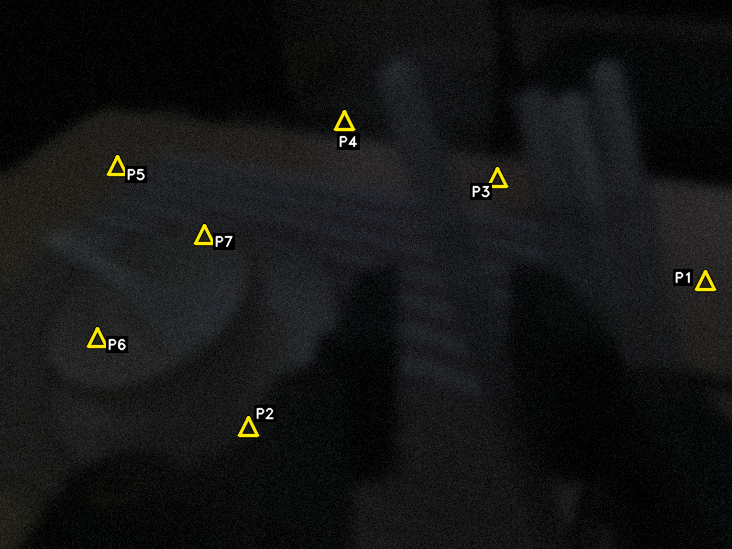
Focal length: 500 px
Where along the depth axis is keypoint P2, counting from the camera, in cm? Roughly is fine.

29 cm

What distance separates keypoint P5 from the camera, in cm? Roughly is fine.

54 cm

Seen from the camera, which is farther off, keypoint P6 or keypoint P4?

keypoint P4

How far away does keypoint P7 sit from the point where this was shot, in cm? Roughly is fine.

31 cm

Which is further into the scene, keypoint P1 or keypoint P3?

keypoint P3

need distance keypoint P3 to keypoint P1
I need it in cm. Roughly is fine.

17 cm

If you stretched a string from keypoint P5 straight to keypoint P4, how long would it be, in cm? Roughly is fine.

134 cm

